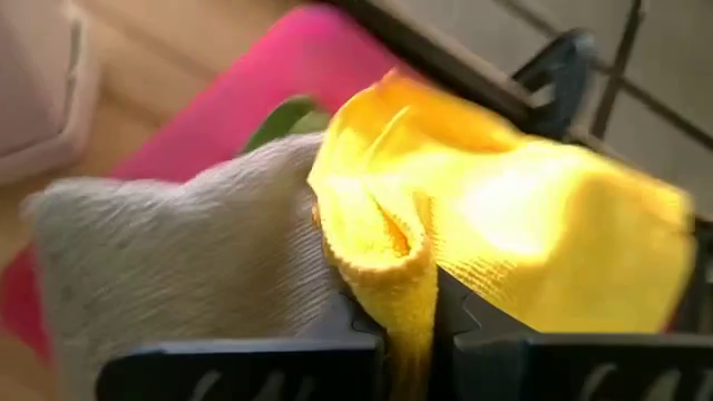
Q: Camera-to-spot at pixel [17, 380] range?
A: 17.2 cm
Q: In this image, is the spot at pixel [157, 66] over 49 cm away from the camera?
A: no
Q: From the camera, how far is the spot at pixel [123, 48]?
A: 23.0 cm
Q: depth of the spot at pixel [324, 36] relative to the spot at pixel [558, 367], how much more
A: 17.1 cm
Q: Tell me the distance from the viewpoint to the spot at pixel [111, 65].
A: 22.5 cm
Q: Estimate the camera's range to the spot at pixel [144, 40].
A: 23.5 cm
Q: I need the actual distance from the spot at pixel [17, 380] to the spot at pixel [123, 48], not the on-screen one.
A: 19.4 cm
